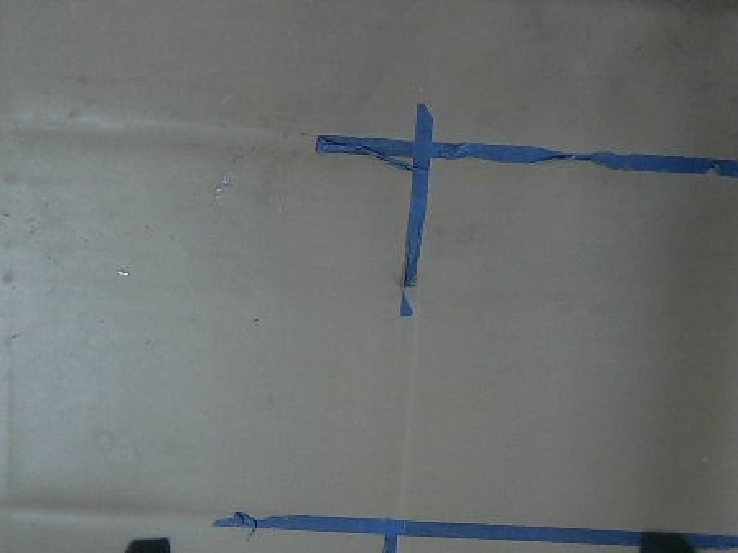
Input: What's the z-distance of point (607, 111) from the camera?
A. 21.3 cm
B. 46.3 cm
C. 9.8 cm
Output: B.
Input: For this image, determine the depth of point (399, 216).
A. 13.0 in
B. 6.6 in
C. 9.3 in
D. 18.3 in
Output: D.
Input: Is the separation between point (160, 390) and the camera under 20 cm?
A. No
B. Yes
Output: A.
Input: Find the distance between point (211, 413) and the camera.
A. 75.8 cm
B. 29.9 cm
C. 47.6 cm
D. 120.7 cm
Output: C.
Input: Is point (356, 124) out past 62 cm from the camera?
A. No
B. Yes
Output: A.
